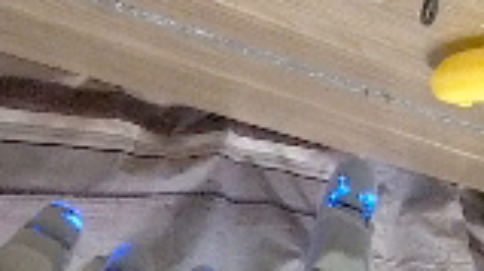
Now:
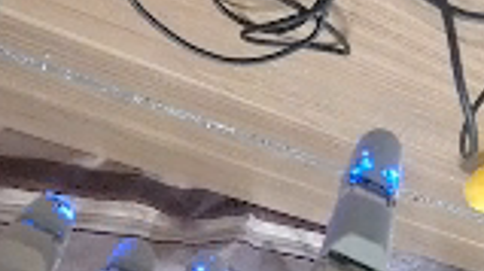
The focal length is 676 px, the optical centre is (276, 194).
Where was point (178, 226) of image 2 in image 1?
[159, 141]
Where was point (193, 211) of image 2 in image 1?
[174, 127]
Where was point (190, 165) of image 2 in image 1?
[170, 79]
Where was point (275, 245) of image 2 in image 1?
[255, 159]
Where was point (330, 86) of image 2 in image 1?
out of view
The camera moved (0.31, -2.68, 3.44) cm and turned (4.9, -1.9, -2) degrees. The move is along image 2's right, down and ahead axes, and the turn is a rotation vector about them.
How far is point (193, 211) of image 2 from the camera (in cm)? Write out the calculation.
Same point in image 1: (174, 127)
Lens distortion: small, but non-square pixels can throw off triangulation
Depth by eye ≈ 78.8 cm
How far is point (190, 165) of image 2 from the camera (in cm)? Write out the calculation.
Same point in image 1: (170, 79)
Lens distortion: small, but non-square pixels can throw off triangulation
Depth by eye ≈ 67.9 cm
